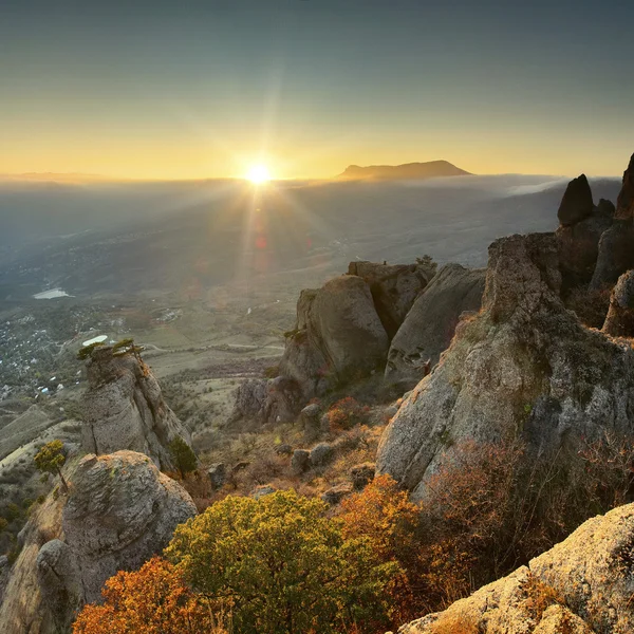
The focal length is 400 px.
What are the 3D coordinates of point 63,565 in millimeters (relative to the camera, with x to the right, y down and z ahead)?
(-13192, 12972, 20703)

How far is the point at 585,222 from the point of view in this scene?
43.5 metres

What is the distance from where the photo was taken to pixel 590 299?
32.9 m

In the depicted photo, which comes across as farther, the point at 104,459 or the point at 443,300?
the point at 443,300

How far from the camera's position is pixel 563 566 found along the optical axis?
7.60 meters

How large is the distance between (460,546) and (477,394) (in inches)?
241

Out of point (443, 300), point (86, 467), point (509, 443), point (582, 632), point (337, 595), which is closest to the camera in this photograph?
point (582, 632)

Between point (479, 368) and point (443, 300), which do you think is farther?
point (443, 300)

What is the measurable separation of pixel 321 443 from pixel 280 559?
971 inches

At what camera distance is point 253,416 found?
59.5 metres

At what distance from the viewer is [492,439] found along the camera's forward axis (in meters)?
16.2

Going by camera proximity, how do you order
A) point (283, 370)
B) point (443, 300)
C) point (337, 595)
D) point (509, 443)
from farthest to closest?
1. point (283, 370)
2. point (443, 300)
3. point (509, 443)
4. point (337, 595)

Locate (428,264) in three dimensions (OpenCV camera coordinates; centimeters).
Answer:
(1567, -735, 5581)

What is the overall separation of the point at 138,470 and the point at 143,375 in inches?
703

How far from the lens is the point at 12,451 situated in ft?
240

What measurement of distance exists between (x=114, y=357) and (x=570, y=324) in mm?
32972

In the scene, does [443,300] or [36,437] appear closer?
[443,300]

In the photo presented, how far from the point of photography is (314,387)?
5359 centimetres

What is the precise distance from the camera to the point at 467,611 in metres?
8.46

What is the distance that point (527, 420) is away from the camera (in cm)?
1597

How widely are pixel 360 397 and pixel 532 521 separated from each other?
32582 mm

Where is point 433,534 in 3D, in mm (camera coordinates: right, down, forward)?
(4451, 8278, 15141)

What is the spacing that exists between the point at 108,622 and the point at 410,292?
4524 cm
